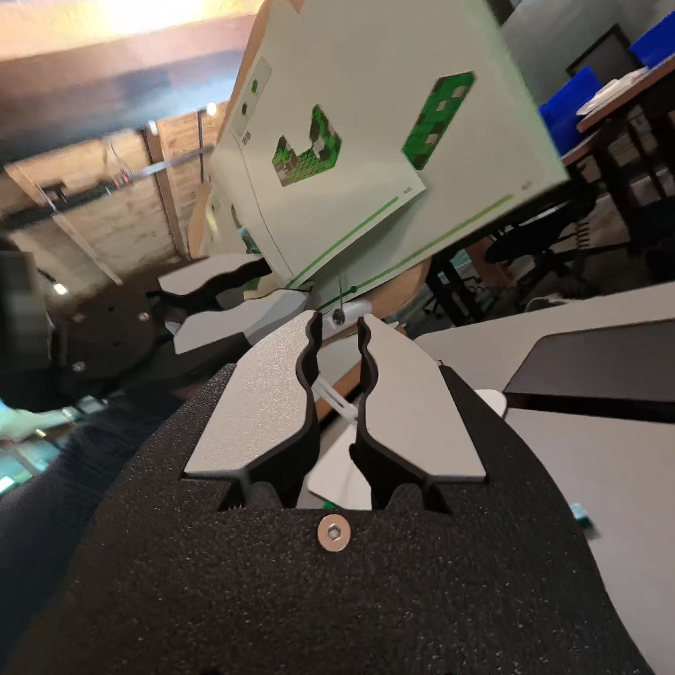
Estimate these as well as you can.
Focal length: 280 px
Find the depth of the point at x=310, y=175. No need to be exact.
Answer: 19 cm
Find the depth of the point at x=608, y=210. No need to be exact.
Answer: 227 cm
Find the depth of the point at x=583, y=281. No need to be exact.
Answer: 149 cm
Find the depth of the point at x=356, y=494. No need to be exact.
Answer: 29 cm
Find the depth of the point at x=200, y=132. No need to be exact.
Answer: 357 cm
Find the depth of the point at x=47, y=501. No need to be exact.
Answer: 19 cm
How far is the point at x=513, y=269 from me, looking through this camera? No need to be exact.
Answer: 257 cm
